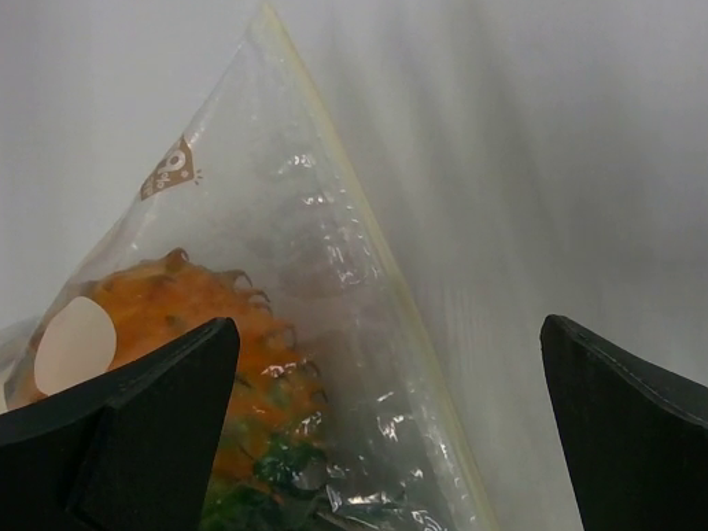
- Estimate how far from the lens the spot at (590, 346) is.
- about 11.5 centimetres
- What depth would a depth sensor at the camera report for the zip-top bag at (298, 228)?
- about 23.5 centimetres
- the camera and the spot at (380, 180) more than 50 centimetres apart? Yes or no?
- no
